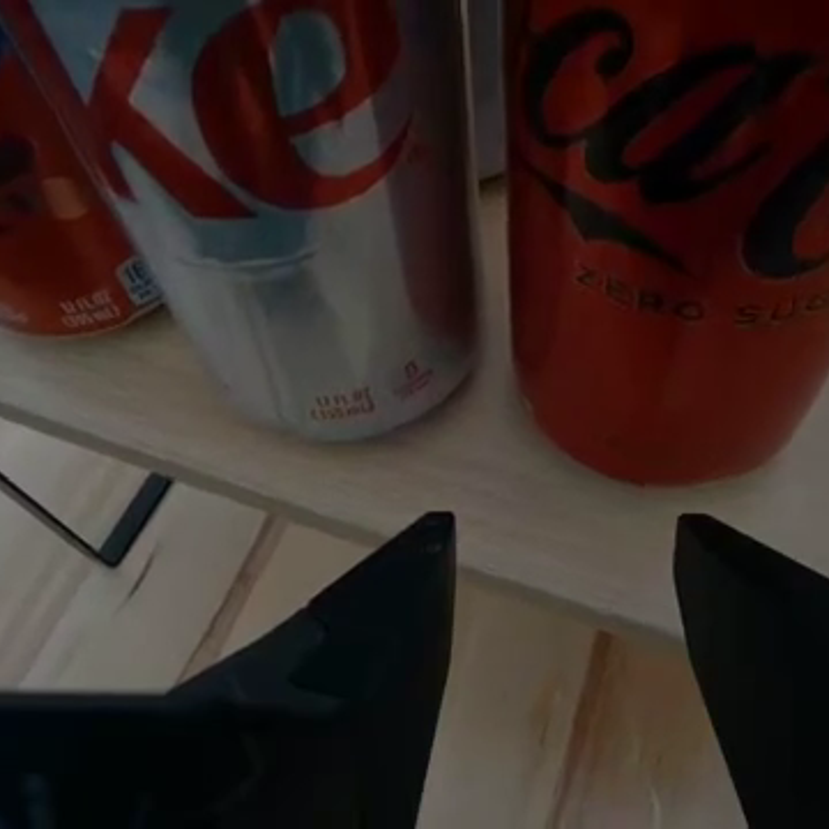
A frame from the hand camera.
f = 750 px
Input: If a tool sweeps the Coke Zero Sugar can at 740,219 leftward in the camera image, does the Coke Zero Sugar can at 740,219 get closer to the Diet Coke can at 295,210?
Output: Yes.
Input: To crop this photo so the Coke Zero Sugar can at 740,219 stays in but the Diet Coke can at 295,210 is cut off, which side should I trim from, right or left?
Output: Left.
